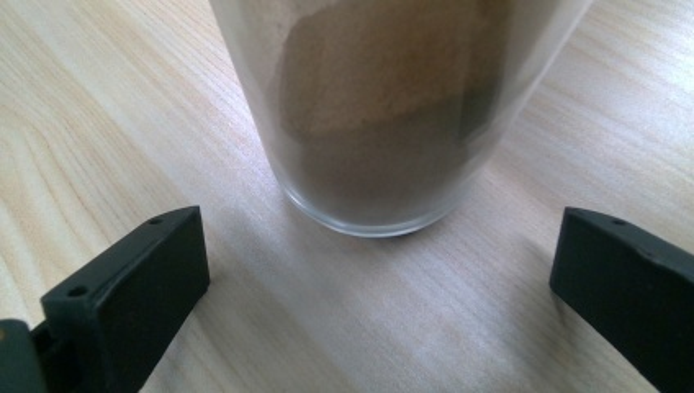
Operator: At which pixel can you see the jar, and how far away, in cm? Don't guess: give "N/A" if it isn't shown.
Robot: (393, 115), 7.6 cm
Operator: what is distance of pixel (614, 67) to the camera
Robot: Approximately 18.3 cm
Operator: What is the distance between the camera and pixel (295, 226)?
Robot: Approximately 14.1 cm
